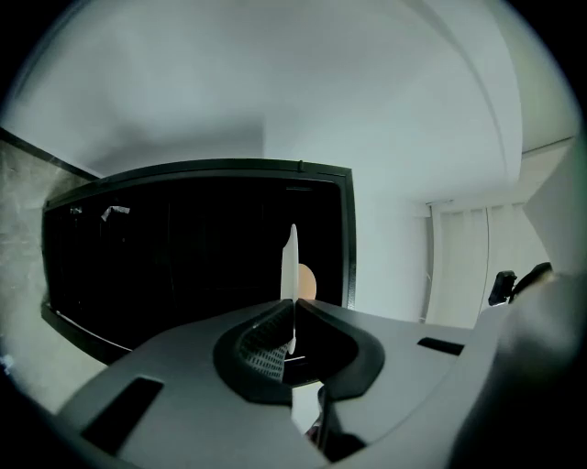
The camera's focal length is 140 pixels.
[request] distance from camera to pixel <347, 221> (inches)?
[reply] about 9.9 in
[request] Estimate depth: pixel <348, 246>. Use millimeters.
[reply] about 247 mm
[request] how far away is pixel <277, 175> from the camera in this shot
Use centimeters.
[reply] about 22.3 cm
